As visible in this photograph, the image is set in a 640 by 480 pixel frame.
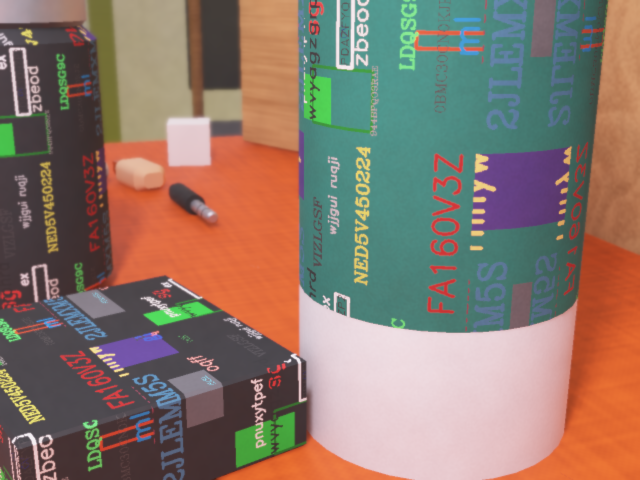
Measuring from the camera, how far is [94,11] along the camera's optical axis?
322.7cm

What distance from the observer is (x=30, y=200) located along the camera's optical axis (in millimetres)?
289

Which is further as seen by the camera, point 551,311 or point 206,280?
point 206,280

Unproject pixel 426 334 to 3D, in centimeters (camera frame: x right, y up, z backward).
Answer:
(2.5, -2.2, -19.2)

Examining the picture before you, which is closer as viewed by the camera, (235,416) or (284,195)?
(235,416)

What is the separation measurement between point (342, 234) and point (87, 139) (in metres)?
0.15

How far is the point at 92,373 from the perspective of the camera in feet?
0.66

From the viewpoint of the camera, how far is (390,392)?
19.9 cm

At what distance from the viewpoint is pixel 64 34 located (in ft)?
0.95

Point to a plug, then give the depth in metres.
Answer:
(191, 202), 0.439 metres

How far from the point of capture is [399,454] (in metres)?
0.20

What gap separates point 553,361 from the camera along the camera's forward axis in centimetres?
20.5

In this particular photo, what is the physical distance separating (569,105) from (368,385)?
3.21 inches

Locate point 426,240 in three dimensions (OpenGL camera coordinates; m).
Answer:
(0.024, 0.000, -0.185)

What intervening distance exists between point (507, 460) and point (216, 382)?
0.07m

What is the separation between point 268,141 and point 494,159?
1.514ft

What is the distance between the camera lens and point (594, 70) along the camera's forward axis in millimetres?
190

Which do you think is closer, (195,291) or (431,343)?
(431,343)
